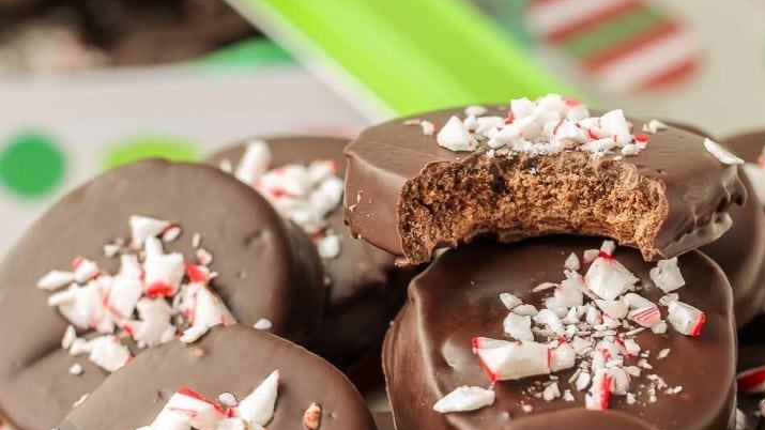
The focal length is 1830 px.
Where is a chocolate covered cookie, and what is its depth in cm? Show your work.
Pixel: (537, 180)
Edge pixels: (347, 177), (740, 183)
Apparent size = sqrt((740 - 347)^2 + (183 - 177)^2) = 393 px
Actual size: about 5.0 cm
Depth = focal length * actual size / apparent size = 1830 * 5.0 / 393 = 23.3 cm
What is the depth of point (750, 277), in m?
0.247
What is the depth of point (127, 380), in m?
0.229
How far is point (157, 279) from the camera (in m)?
0.241
